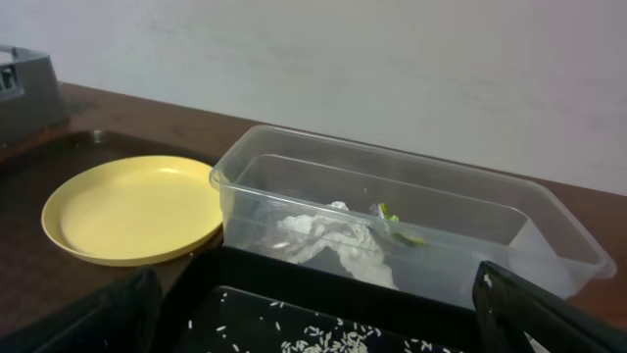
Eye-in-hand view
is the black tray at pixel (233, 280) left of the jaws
yes
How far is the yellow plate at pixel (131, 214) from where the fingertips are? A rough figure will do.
around 13 inches
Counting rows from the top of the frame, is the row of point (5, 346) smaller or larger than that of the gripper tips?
larger
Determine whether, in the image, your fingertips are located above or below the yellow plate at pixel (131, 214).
below
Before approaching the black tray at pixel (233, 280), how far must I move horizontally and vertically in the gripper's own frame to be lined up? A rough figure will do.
left: 3 inches and down: 5 inches
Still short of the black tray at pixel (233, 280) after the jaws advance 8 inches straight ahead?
no
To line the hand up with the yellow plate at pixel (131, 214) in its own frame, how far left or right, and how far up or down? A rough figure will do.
left: 8 inches and down: 4 inches
